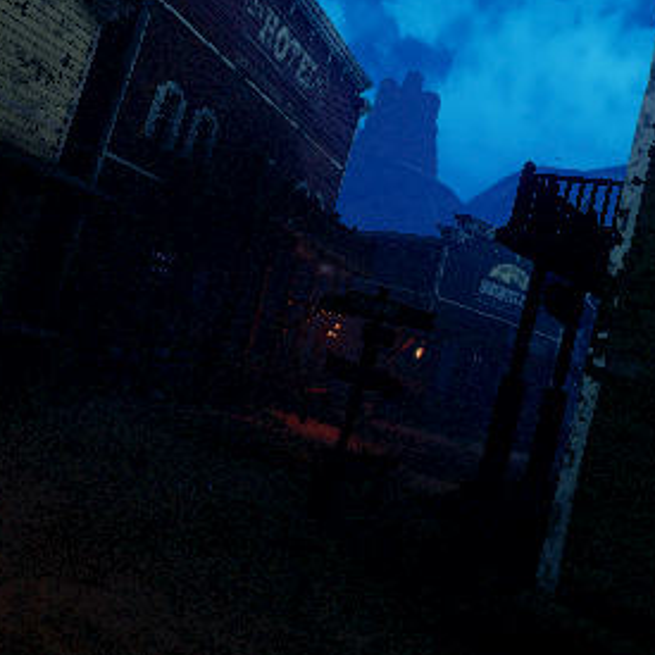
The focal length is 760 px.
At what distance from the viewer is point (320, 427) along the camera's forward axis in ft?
68.3

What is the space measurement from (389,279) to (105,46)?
21.0m

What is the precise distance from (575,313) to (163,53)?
37.8 ft

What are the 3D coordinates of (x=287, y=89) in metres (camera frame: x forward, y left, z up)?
(24.86, 1.40, 8.16)

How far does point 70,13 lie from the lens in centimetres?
1450

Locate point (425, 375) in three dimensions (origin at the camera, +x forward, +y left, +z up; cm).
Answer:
(3445, -418, -179)

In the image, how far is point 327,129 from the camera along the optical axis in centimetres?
2909

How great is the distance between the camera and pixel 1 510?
7873 mm

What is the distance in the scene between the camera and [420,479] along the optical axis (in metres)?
17.3

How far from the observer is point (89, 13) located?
1500 centimetres

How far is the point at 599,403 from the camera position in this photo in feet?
22.4

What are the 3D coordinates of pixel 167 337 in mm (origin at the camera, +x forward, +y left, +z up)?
(16999, 3567, -105)

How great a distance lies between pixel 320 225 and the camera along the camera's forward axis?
73.5 ft

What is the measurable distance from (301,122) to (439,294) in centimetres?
1111

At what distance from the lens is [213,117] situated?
20.9m

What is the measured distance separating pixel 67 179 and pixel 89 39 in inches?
156
